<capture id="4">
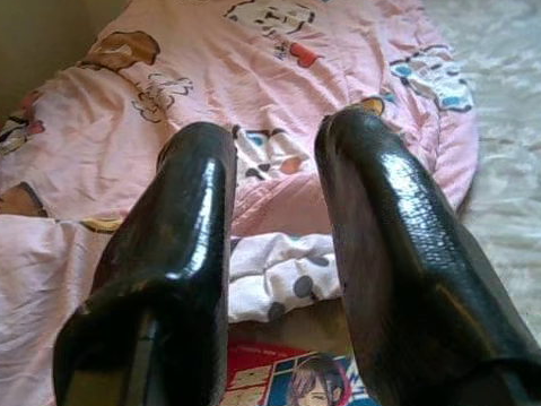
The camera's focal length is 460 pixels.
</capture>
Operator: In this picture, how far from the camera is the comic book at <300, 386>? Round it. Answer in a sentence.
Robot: The range from the camera to the comic book at <300, 386> is 0.39 m.
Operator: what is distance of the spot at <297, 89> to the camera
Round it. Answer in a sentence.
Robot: From the viewpoint of this photo, the spot at <297, 89> is 0.74 m away.
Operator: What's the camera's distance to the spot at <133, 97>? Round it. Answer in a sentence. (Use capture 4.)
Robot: The distance from the camera to the spot at <133, 97> is 0.73 m.
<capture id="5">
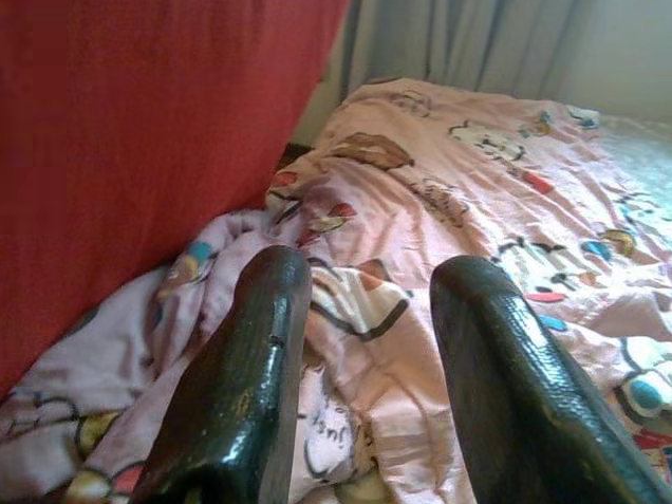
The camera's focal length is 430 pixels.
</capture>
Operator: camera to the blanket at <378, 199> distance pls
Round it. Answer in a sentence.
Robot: The range from the camera to the blanket at <378, 199> is 0.76 m.
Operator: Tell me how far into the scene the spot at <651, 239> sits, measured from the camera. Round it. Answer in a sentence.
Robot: The camera depth at the spot at <651, 239> is 0.78 m.
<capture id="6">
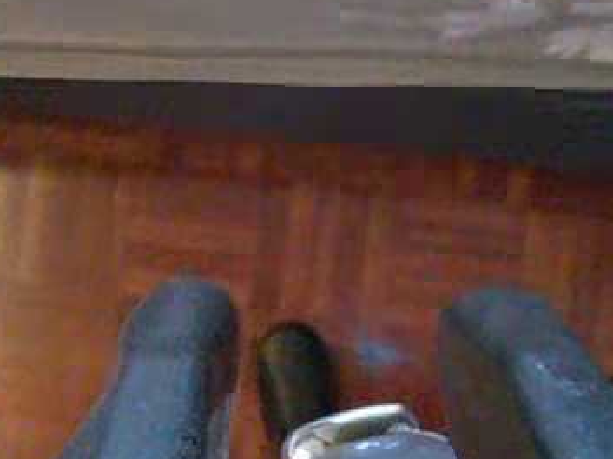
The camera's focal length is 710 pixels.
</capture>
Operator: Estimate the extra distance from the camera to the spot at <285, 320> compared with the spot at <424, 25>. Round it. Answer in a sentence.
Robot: The additional distance from the camera to the spot at <285, 320>, beyond the spot at <424, 25>, is 0.32 m.
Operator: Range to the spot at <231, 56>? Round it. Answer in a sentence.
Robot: The camera is separated from the spot at <231, 56> by 0.40 m.
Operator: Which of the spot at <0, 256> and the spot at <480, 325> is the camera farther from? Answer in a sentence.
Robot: Of the spot at <0, 256> and the spot at <480, 325>, the one farther from the camera is the spot at <0, 256>.
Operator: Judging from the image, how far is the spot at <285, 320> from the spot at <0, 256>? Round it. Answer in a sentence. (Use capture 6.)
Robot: A straight line from the spot at <285, 320> to the spot at <0, 256> would be 0.28 m long.
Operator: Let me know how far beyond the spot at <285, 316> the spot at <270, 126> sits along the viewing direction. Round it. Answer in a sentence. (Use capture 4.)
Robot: The depth gap between the spot at <285, 316> and the farther spot at <270, 126> is 0.22 m.
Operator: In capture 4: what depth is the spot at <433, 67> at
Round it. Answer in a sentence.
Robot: The estimated depth of the spot at <433, 67> from the camera is 0.77 m.
